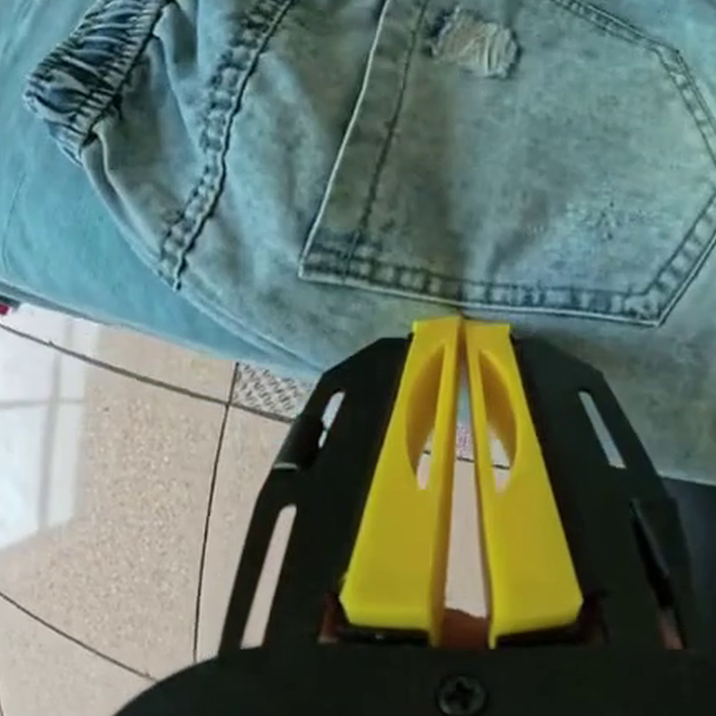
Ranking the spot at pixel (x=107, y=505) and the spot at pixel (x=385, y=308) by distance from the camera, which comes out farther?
The spot at pixel (x=107, y=505)
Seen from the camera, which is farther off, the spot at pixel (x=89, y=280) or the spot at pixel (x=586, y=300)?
The spot at pixel (x=89, y=280)
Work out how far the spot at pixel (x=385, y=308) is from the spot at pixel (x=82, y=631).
136.2cm
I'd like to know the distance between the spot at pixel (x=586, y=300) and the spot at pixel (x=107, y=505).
115.8cm
